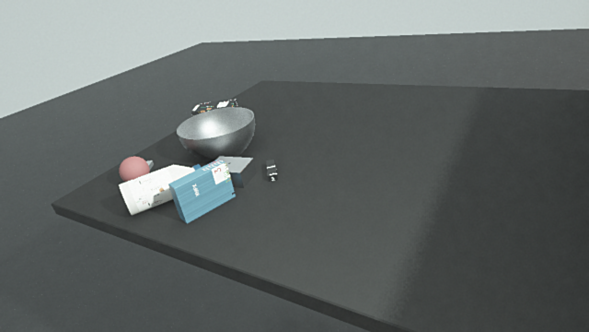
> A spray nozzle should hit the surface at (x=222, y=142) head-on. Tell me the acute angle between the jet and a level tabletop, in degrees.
8 deg
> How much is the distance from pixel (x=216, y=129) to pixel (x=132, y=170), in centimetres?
23.8 centimetres
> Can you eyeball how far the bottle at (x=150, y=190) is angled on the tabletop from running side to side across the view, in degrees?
30 deg
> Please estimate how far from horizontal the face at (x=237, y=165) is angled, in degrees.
1 deg
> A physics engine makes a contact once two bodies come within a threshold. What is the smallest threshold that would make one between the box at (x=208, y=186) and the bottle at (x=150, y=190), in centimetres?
4.7 centimetres
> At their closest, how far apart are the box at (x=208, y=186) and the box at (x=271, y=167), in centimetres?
7.3 centimetres
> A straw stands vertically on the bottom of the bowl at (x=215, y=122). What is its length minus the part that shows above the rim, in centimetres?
7.4 centimetres
